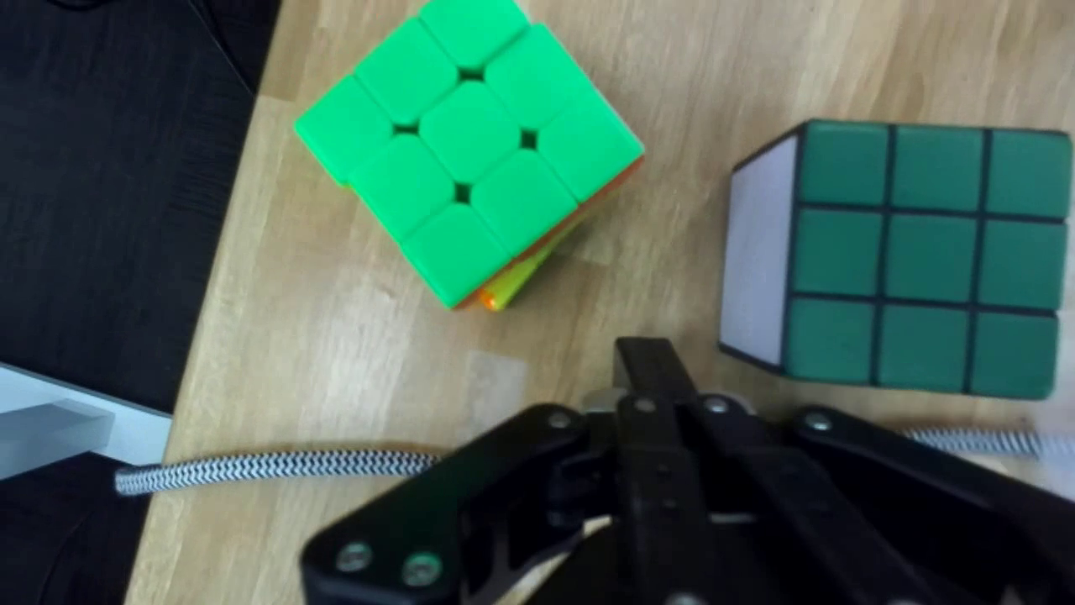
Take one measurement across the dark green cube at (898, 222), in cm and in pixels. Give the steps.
Real size ≈ 5.4 cm
Opposite edges: (885, 385), (906, 125)
Size in the image = √((906 − 885)² + (385 − 125)²) = 261 px
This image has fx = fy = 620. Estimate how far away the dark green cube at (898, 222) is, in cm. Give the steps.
Depth = focal length × real size ÷ size in the image = 620 × 5.4 ÷ 261 = 12.8 cm
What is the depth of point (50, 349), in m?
0.95
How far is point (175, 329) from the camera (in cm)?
94.3
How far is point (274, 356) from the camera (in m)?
0.19
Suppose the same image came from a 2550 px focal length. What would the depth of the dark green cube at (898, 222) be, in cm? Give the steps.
Depth = focal length × real size ÷ size in the image = 2550 × 5.4 ÷ 261 = 52.8 cm
